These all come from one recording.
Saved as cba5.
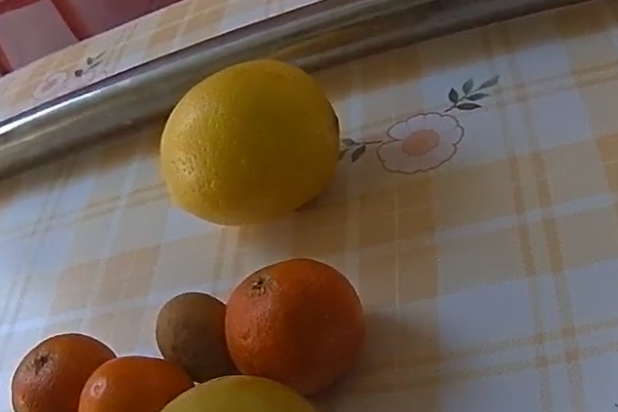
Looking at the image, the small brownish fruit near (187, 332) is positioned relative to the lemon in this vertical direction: down.
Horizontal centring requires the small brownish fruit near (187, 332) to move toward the right.
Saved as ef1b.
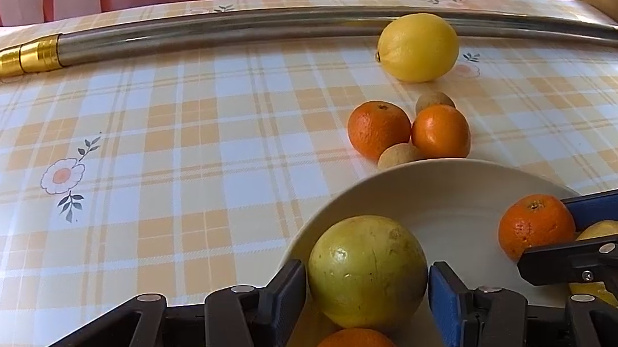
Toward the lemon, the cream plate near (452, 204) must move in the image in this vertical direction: up.
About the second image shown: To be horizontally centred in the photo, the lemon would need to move left.
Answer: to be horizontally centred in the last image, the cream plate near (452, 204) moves left.
